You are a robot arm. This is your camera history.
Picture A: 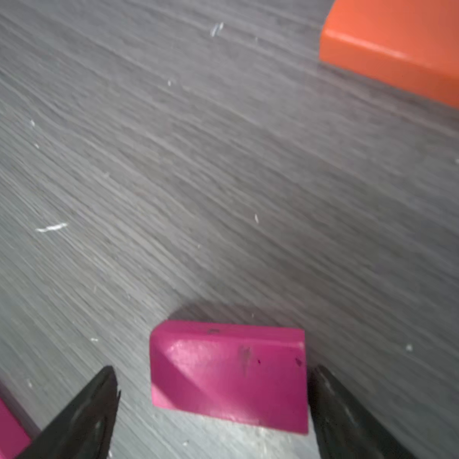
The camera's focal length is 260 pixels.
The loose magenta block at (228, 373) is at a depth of 0.084 m.
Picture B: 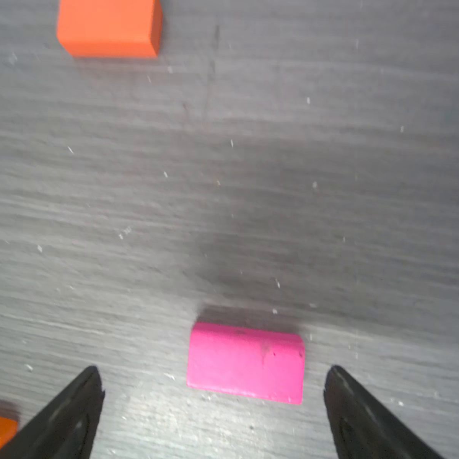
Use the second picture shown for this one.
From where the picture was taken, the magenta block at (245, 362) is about 0.131 m away.
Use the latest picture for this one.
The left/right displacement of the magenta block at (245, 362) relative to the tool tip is 0.013 m right.
